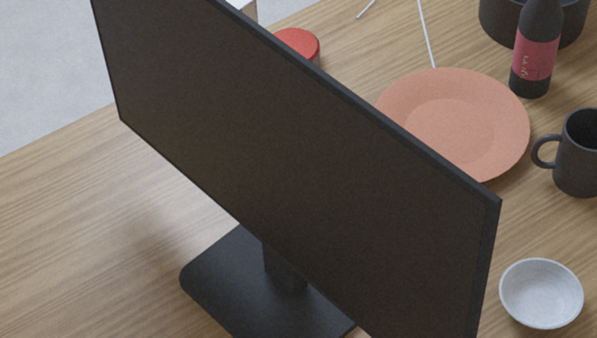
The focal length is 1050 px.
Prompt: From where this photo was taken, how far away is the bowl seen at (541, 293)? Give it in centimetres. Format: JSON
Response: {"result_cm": 133}

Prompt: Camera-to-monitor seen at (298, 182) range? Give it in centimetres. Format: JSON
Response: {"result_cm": 110}

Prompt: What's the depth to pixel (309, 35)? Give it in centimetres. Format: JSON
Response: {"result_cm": 160}

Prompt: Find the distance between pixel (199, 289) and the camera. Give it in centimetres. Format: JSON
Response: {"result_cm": 134}

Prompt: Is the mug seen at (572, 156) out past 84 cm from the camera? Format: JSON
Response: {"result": true}

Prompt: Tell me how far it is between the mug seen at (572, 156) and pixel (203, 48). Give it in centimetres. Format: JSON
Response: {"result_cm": 55}

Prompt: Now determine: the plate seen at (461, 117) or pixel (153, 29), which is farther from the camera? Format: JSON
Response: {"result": "plate seen at (461, 117)"}

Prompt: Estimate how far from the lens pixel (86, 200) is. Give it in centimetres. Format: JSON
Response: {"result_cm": 145}

